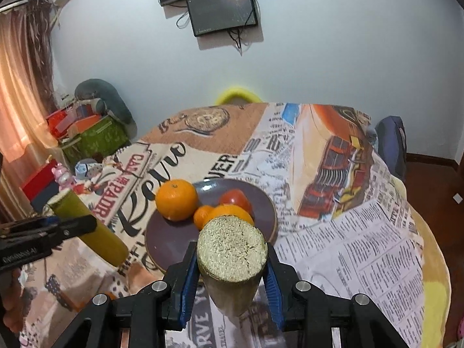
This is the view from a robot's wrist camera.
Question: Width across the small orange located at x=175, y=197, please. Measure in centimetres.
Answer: It's about 6.6 centimetres across.

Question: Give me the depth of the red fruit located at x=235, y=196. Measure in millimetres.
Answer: It's 271 millimetres away.

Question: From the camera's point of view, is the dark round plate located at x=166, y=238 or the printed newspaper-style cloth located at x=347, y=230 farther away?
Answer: The dark round plate lies farther out.

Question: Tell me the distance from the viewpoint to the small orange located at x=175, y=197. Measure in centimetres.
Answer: Depth: 28.5 centimetres.

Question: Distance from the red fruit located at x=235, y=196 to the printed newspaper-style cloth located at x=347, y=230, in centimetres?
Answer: About 16.6 centimetres apart.

